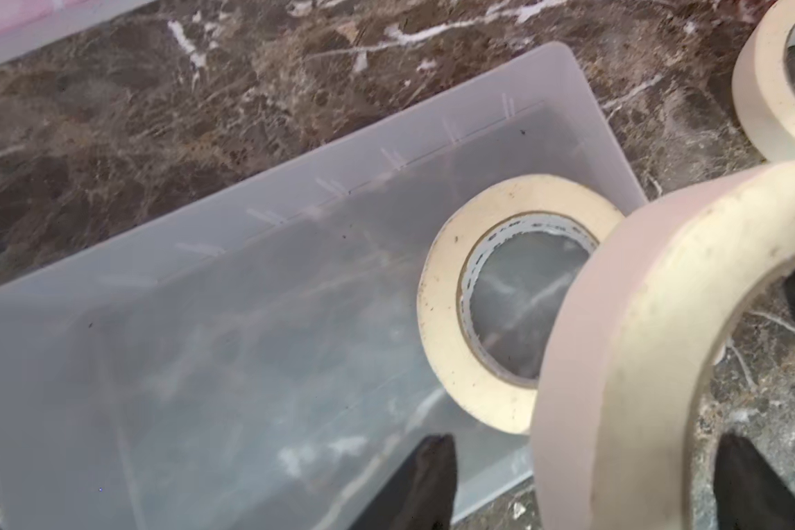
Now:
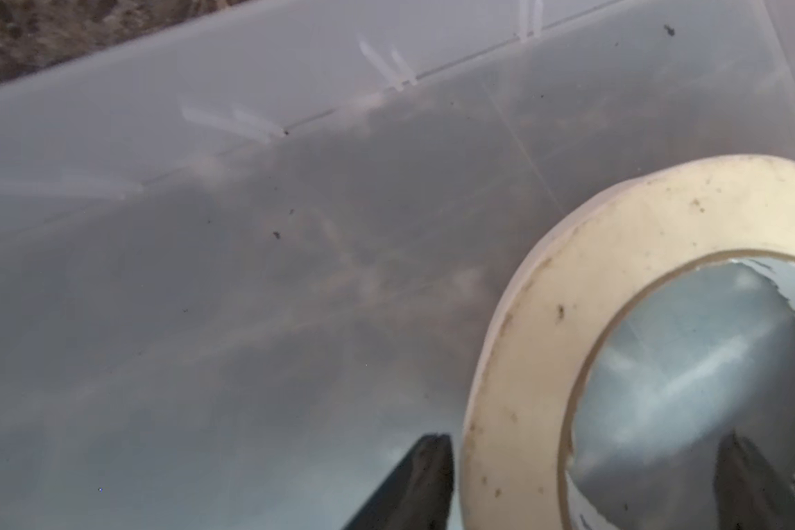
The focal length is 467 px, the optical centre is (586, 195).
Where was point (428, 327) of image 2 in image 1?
[412, 275]
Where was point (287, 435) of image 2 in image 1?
[347, 328]
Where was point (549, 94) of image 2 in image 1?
[467, 166]
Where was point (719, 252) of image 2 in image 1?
[521, 212]
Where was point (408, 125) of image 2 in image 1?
[403, 185]
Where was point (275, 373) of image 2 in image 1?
[342, 300]
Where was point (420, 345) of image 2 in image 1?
[408, 284]
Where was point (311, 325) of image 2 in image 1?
[359, 277]
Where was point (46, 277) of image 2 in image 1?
[245, 263]
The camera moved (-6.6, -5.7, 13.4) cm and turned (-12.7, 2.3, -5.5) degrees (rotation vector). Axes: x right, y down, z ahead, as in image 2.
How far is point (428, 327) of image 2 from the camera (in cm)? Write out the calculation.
In image 1: (412, 275)
Lens distortion: small, but non-square pixels can throw off triangulation
Depth ~ 12.1 cm
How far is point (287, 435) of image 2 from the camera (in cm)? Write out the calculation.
In image 1: (347, 328)
Lens distortion: small, but non-square pixels can throw off triangulation
Depth ~ 11.5 cm
